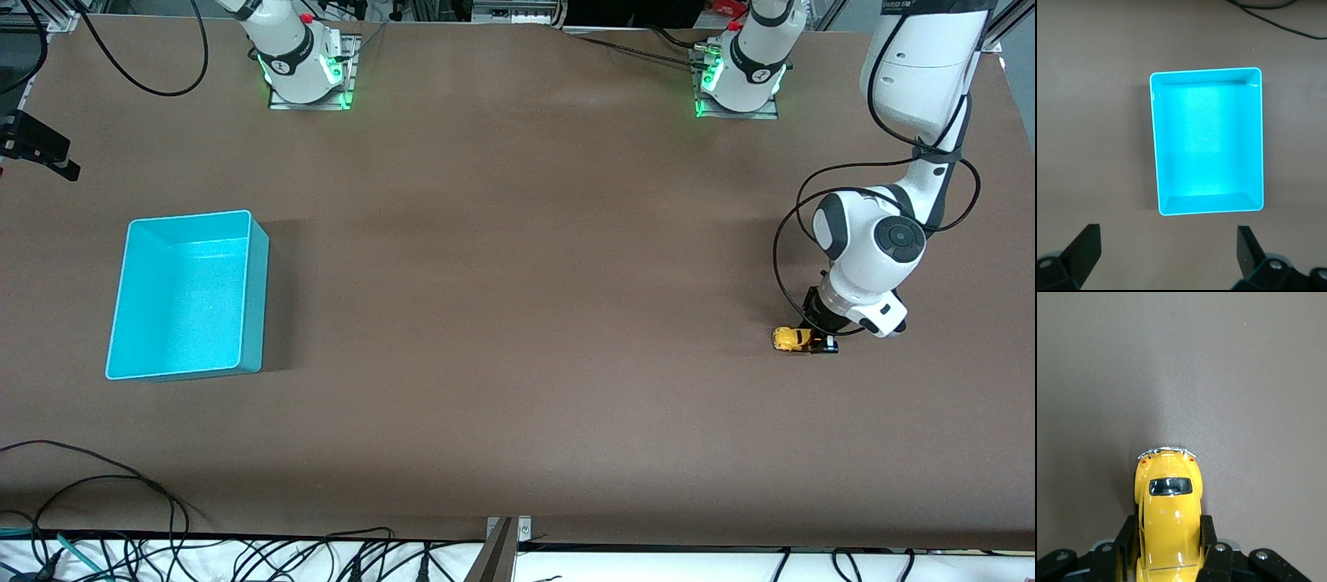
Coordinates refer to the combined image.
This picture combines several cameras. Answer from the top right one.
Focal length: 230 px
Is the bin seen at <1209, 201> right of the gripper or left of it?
Right
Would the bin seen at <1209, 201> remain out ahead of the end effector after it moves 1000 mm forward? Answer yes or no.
No
